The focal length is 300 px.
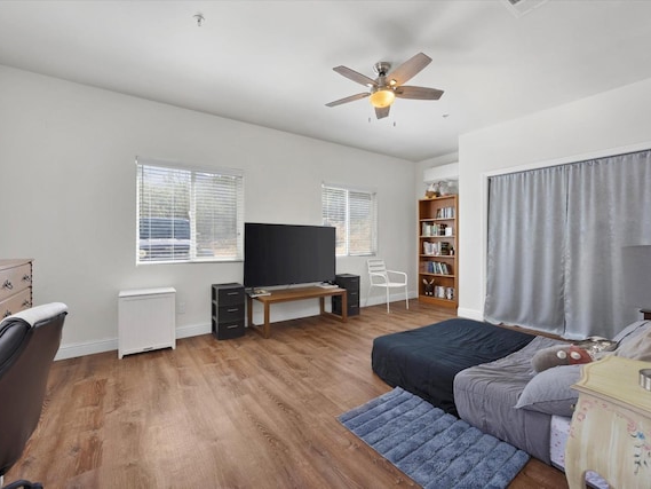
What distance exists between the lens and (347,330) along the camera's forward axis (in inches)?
168

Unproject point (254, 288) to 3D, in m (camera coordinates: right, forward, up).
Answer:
(-1.00, 4.32, -0.62)

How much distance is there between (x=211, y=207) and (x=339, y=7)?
2.84 m

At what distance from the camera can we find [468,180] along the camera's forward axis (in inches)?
186

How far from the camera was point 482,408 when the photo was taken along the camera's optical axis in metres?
1.92

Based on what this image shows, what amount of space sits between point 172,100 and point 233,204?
56.3 inches

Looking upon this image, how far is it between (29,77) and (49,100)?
241 mm

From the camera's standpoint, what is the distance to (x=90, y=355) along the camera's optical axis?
333 centimetres

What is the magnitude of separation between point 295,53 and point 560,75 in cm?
263

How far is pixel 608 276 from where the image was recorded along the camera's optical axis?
11.1 ft

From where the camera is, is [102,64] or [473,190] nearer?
[102,64]

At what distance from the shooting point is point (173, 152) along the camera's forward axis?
3.83 metres

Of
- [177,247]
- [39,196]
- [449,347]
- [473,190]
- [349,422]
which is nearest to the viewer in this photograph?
[349,422]

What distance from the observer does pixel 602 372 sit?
1297mm

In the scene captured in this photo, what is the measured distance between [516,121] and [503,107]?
55 cm

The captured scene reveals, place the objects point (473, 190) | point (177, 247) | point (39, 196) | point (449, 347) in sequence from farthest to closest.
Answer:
point (473, 190) → point (177, 247) → point (39, 196) → point (449, 347)

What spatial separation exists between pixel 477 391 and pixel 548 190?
3.19m

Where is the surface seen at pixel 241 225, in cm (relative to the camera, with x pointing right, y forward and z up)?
(-118, 434, 28)

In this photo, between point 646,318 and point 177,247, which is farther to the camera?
point 177,247

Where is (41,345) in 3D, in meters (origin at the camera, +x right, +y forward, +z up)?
(-1.06, 1.16, -0.38)

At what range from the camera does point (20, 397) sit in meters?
1.11

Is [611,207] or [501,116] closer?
[611,207]

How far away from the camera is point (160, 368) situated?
3.02 meters
